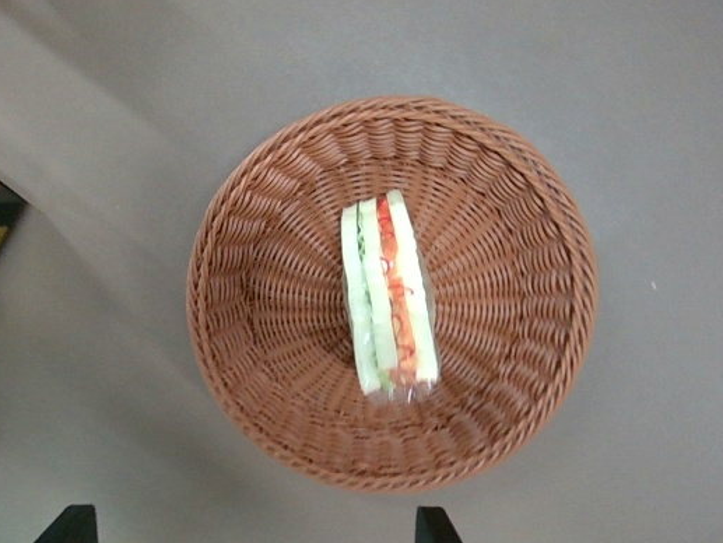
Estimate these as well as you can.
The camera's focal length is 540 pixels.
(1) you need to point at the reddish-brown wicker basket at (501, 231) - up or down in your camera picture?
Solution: up
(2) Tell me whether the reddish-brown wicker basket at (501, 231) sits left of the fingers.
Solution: no
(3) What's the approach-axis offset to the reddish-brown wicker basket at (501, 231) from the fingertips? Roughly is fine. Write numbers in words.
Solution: two hundred sixty-three millimetres
